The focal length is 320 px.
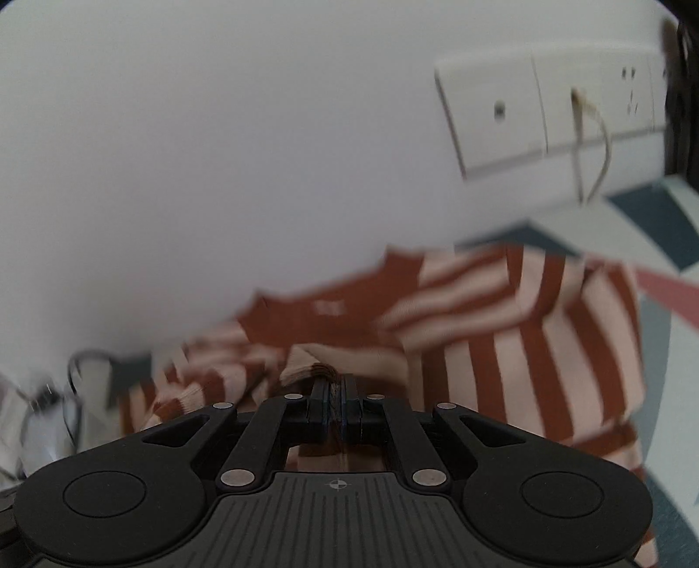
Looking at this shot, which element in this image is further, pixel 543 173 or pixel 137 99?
pixel 543 173

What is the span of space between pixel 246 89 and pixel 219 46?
1.68 inches

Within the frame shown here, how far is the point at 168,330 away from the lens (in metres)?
0.355

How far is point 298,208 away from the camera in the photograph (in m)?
0.264

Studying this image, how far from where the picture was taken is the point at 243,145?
0.224 meters

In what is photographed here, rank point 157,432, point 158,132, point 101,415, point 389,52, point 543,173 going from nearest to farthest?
point 157,432, point 389,52, point 158,132, point 543,173, point 101,415

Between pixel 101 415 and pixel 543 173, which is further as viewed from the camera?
pixel 101 415

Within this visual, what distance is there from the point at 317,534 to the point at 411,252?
27.5 cm

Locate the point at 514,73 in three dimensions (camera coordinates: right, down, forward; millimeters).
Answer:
(142, -182, 178)

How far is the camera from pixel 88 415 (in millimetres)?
339

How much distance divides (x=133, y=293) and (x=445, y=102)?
35.7cm

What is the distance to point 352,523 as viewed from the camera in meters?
0.045

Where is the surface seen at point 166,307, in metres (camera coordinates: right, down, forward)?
(-0.185, 0.002, 0.331)

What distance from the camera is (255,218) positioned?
26.8 centimetres

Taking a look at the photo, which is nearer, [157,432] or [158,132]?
[157,432]

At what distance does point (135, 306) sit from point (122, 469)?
0.333m

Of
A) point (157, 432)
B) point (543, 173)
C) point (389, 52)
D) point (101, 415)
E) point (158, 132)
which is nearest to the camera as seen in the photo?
point (157, 432)

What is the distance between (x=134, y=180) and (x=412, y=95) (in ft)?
0.781

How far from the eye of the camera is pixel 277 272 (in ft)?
1.008

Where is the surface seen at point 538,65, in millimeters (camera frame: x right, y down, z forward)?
(165, -193, 169)

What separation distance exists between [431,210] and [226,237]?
0.183m

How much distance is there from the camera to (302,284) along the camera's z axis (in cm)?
31.6

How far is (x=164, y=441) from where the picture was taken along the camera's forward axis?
0.233 ft
